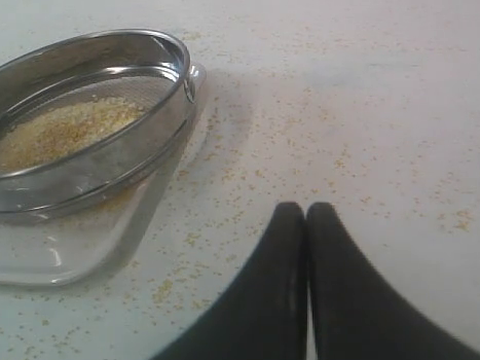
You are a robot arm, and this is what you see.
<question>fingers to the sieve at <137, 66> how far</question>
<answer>About 0.426 m</answer>
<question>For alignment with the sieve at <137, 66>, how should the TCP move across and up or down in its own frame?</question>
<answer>0.155 m to the left and 0.065 m down</answer>
